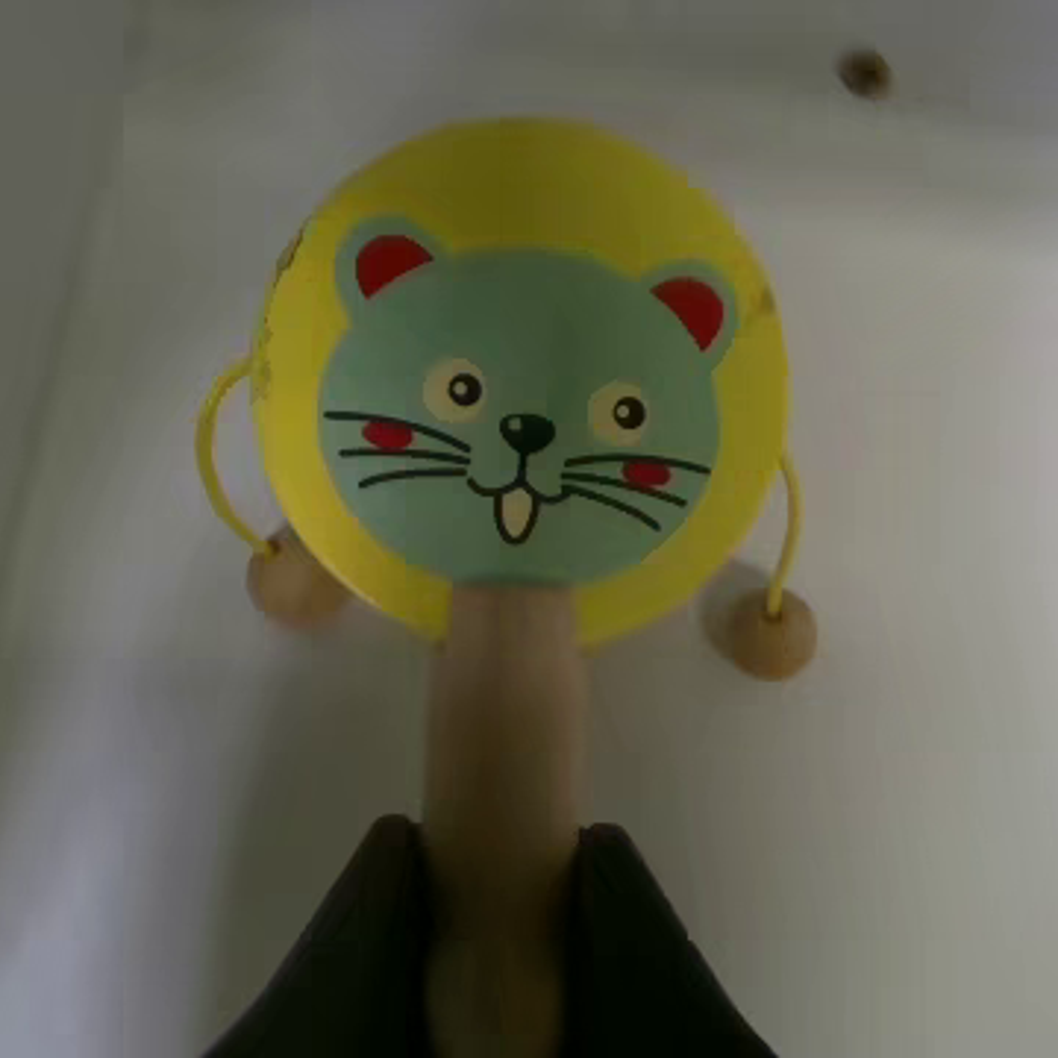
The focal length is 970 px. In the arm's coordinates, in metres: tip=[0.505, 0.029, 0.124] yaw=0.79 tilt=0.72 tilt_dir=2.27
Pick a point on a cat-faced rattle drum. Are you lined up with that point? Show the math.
Cat-faced rattle drum: pixel (515, 442)
Going straight down, the gripper lands at: (497, 833)
Error right in the image ≈ -0.001 m
Error up in the image ≈ 0.037 m
Image right, in the arm's axes = (cos(yaw), sin(yaw)) = (cos(0.79), sin(0.79)) = (0.704, 0.710)
Image up, in the arm's axes = (-sin(yaw), cos(yaw)) = (-0.710, 0.704)
Move = error right × image right + error up × image up = -0.001 × (0.704, 0.710) + 0.037 × (-0.710, 0.704) = (-0.027, 0.025) m
Goal = tip + move = (0.505, 0.029) + (-0.027, 0.025) = (0.478, 0.054) m
Length of the move = √((-0.027)² + 0.025²) = 0.037 m
Lined up (within 0.02 m)? 0.037 ≥ 0.02, so no
